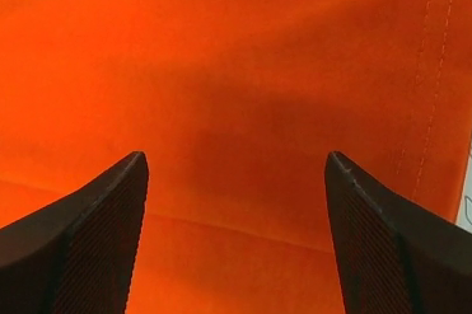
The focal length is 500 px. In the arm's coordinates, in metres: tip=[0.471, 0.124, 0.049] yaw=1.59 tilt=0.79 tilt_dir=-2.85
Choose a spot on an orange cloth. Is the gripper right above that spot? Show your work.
Orange cloth: pixel (3, 66)
Going straight down, the gripper lands at: (258, 142)
Offset right in the image ≈ -0.108 m
Offset up in the image ≈ 0.026 m
Image right, in the arm's axes = (cos(yaw), sin(yaw)) = (cos(1.59), sin(1.59)) = (-0.019, 1.000)
Image up, in the arm's axes = (-sin(yaw), cos(yaw)) = (-1.000, -0.019)
Move = offset right × image right + offset up × image up = -0.108 × (-0.019, 1.000) + 0.026 × (-1.000, -0.019) = (-0.024, -0.108) m
Goal = tip + move = (0.471, 0.124) + (-0.024, -0.108) = (0.447, 0.016) m
Distance to move = √((-0.024)² + (-0.108)²) = 0.111 m
Lined up (within 0.02 m)? 0.111 ≥ 0.02, so no
